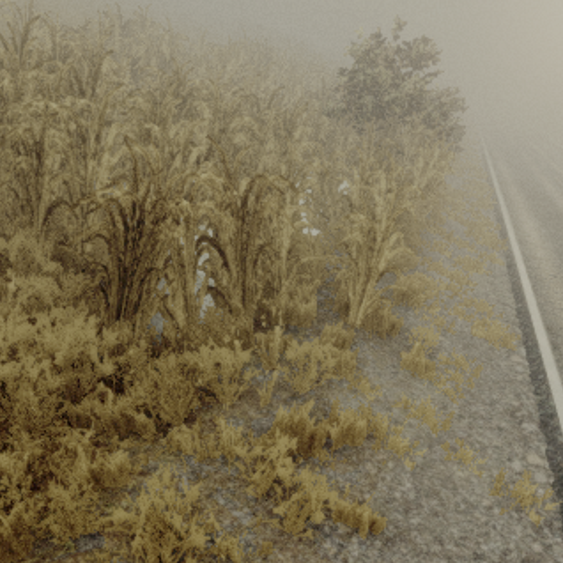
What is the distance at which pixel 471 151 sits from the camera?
29359 millimetres

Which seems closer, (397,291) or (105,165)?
(105,165)

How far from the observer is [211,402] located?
5.11 meters

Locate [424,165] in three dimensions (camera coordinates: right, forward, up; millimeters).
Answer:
(2932, 11642, 2285)

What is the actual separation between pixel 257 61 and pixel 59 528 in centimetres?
1921

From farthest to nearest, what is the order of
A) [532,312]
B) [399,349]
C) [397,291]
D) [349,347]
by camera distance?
1. [532,312]
2. [397,291]
3. [399,349]
4. [349,347]

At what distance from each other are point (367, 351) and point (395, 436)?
5.83 feet

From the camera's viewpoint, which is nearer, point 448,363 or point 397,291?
point 448,363

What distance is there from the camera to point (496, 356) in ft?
23.7

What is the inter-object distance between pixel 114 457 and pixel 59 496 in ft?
2.36

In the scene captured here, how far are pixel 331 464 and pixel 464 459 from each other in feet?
4.49

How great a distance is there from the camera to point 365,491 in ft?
14.1

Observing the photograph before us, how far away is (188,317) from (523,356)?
4.46 m

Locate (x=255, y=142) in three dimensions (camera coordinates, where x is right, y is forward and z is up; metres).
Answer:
(-0.31, 10.07, 2.18)

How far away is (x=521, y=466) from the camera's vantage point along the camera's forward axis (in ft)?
16.4

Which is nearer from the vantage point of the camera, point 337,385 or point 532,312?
point 337,385

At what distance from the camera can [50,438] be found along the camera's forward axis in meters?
4.53

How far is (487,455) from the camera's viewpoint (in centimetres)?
506

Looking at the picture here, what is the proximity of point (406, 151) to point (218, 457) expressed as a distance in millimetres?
12159

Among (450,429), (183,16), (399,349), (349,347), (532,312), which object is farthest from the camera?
(183,16)

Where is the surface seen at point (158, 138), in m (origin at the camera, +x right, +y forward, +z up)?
(-1.39, 7.71, 1.64)

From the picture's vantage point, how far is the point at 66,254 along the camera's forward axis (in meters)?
6.72

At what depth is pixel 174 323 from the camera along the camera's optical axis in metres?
5.75
